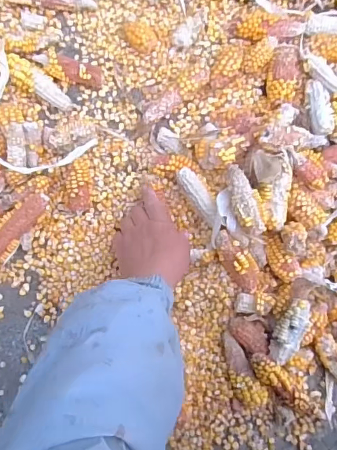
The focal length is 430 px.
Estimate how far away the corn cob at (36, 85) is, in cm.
58.0
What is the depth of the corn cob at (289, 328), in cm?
54.3
